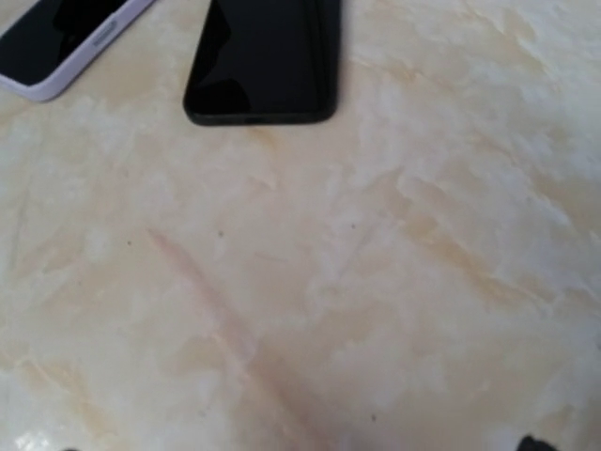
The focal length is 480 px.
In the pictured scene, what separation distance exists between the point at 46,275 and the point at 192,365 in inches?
3.08

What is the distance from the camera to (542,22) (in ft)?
0.741

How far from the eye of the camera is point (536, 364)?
5.96 inches

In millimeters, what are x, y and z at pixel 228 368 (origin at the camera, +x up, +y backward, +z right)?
(-50, -164, -24)

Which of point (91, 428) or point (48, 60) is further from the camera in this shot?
point (48, 60)

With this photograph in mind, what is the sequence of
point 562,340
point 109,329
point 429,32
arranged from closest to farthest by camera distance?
point 562,340 < point 109,329 < point 429,32

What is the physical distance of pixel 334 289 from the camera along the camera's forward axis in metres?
0.173

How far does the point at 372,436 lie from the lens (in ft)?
0.485

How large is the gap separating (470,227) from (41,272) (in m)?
0.177

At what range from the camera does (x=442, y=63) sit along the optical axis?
0.715 feet

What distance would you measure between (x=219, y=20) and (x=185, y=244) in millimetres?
127

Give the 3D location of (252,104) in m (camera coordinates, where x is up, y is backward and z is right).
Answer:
(0.054, -0.210, -0.020)

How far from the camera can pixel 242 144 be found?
0.683 feet

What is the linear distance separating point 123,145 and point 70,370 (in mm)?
105

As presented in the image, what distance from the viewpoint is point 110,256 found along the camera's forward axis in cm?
19.0

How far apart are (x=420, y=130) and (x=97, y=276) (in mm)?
149

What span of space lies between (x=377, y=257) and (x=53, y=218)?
0.143m

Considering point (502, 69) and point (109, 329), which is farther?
point (502, 69)

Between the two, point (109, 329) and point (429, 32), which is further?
point (429, 32)

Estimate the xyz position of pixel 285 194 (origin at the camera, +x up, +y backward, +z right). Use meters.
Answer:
(0.013, -0.194, -0.004)

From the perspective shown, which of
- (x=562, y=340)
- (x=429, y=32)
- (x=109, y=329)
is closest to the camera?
(x=562, y=340)

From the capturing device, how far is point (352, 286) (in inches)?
6.80

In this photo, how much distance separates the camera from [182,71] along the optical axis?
234mm
